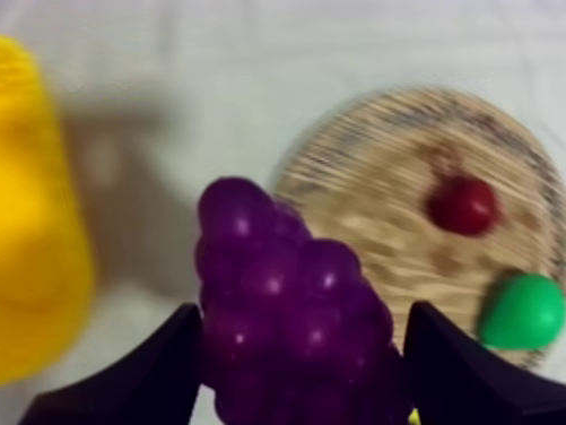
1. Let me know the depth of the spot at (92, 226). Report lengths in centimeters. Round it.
34 centimeters or so.
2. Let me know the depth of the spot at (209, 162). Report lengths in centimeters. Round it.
35 centimeters or so.
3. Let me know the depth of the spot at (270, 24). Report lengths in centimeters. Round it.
35 centimeters or so.
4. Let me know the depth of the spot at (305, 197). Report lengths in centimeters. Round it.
35 centimeters or so.
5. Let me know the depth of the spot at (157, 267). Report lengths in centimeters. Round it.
35 centimeters or so.
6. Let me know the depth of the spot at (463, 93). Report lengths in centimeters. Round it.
36 centimeters or so.
